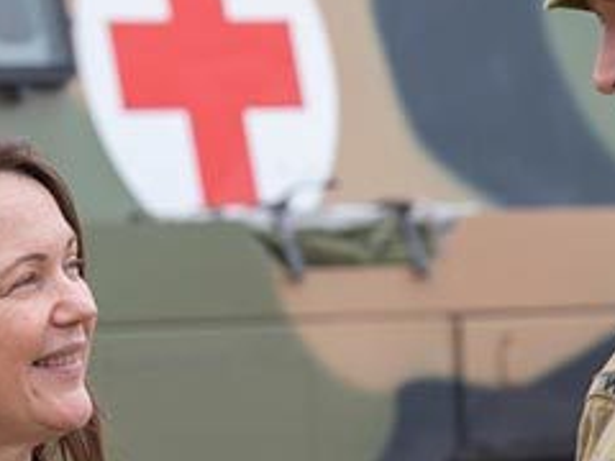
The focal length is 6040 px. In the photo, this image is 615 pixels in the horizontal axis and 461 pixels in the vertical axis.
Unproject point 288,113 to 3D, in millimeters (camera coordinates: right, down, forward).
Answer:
(-40, -244, 12655)

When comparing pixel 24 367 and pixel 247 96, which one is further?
pixel 247 96

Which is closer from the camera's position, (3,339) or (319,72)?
(3,339)

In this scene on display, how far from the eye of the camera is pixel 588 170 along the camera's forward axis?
13.4 metres

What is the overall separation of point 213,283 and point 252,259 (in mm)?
136

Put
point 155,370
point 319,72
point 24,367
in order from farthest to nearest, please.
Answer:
point 319,72
point 155,370
point 24,367

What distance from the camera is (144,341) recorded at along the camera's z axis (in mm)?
10725

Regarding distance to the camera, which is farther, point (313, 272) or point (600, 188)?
point (600, 188)

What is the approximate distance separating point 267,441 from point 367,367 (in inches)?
15.6

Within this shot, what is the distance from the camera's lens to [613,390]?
18.4 feet

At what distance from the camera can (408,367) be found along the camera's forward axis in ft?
37.9

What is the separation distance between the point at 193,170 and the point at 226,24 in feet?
1.34

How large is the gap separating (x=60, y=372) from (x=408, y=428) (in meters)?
6.04

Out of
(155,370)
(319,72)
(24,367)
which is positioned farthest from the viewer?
(319,72)

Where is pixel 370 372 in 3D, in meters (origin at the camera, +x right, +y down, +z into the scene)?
(0.12, 0.27, 11.46)

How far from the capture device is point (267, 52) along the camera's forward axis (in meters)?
12.7

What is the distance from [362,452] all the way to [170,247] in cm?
79

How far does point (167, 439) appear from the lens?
10.8m

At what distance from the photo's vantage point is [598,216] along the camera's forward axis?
11.8 meters

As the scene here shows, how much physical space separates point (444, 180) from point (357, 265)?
1693 mm

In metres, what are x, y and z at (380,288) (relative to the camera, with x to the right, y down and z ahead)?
(0.14, 0.11, 11.47)

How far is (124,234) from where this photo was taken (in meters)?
10.7

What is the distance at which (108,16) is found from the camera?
40.8ft
